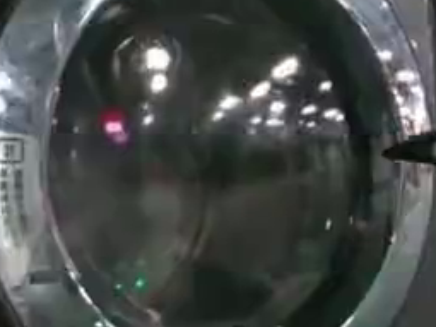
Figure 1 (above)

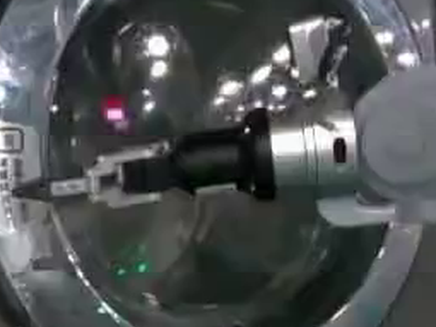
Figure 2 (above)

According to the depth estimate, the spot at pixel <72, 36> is 535 mm from the camera.
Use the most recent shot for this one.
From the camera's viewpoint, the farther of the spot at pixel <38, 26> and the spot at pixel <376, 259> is the spot at pixel <376, 259>.
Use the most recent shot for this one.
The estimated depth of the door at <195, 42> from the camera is 630 mm.
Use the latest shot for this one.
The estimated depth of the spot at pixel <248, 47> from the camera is 653 mm.
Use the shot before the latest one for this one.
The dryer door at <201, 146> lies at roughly 625 mm from the camera.
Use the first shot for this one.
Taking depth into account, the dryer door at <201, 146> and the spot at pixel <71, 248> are 183 mm apart.
